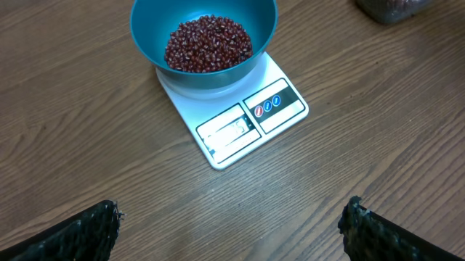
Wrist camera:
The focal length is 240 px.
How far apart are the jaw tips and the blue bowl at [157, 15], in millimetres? 291 millimetres
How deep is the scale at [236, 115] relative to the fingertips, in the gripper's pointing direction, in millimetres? 217 millimetres
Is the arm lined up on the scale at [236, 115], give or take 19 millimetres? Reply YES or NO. NO
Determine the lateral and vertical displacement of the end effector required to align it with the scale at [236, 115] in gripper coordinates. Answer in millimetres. 4 millimetres right and 46 millimetres down
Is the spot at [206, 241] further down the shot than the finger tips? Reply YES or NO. YES
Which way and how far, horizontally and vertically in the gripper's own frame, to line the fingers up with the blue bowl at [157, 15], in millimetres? 98 millimetres left and 73 millimetres up
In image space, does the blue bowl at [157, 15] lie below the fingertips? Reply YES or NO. NO
